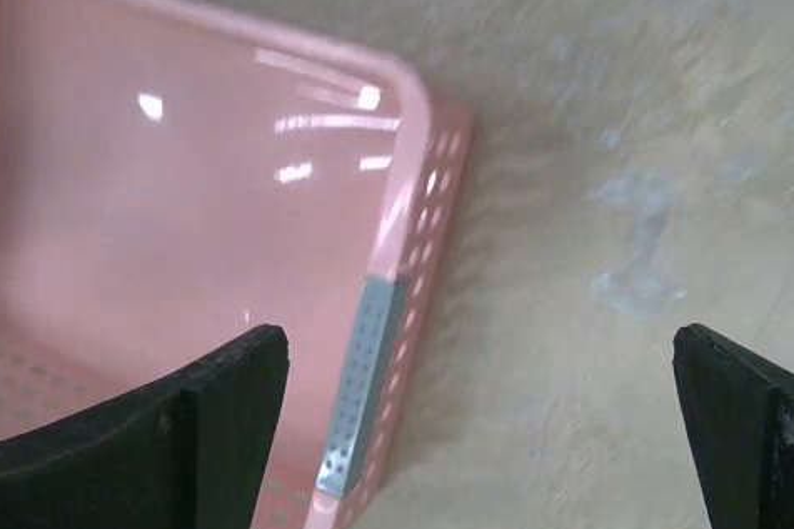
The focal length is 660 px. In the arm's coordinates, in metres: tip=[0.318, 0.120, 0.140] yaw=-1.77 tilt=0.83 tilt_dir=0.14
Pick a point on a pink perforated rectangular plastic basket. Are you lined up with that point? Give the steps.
Pink perforated rectangular plastic basket: at (175, 172)
Spot straight below the gripper: (587, 273)
Error right in the image ≈ -0.205 m
Error up in the image ≈ 0.042 m
Image right, in the arm's axes = (cos(yaw), sin(yaw)) = (cos(-1.77), sin(-1.77)) = (-0.198, -0.980)
Image up, in the arm's axes = (-sin(yaw), cos(yaw)) = (0.980, -0.198)
Move = error right * image right + error up * image up = -0.205 * (-0.198, -0.980) + 0.042 * (0.980, -0.198) = (0.082, 0.193) m
Goal = tip + move = (0.318, 0.120) + (0.082, 0.193) = (0.400, 0.313) m
Length of the move = sqrt(0.082^2 + 0.193^2) = 0.210 m
Lined up (within 0.02 m)? 0.210 >= 0.02, so no
